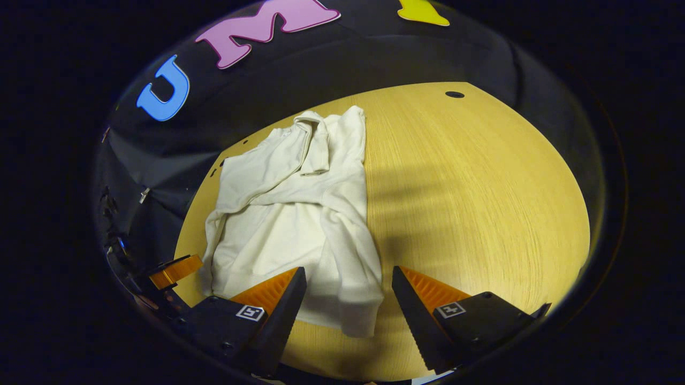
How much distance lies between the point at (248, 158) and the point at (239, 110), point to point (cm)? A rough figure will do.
25 centimetres.

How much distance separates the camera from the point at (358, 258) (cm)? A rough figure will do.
17 centimetres.

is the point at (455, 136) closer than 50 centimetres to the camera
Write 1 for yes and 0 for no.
1

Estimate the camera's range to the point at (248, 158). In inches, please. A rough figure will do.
17 inches.

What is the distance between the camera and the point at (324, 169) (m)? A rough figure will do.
0.27 metres.

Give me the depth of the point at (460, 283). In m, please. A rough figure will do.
0.13 metres.

